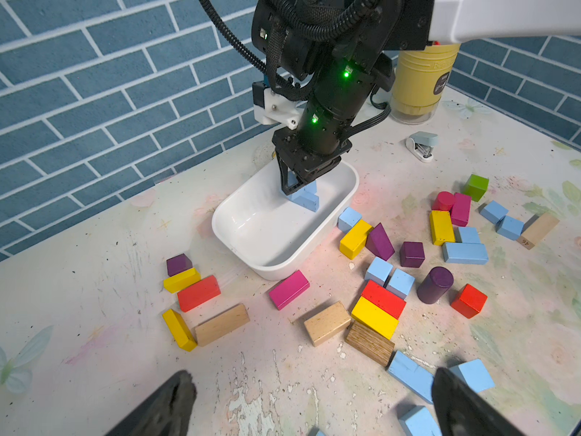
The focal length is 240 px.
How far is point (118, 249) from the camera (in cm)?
44.8
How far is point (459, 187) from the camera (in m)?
0.48
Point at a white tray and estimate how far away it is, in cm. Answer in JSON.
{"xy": [269, 230], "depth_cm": 44.4}
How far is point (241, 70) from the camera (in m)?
0.52
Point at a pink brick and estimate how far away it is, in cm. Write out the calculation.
Location: (295, 283)
Edges: (273, 301), (305, 277)
Size in the image = sqrt((305 - 273)^2 + (301 - 277)^2) = 40 px
Physical size: about 5.8 cm
Distance = focal length * physical size / size in the image = 240 * 5.8 / 40 = 34.8 cm
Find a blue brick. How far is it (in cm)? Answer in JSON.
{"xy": [133, 29], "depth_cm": 37.9}
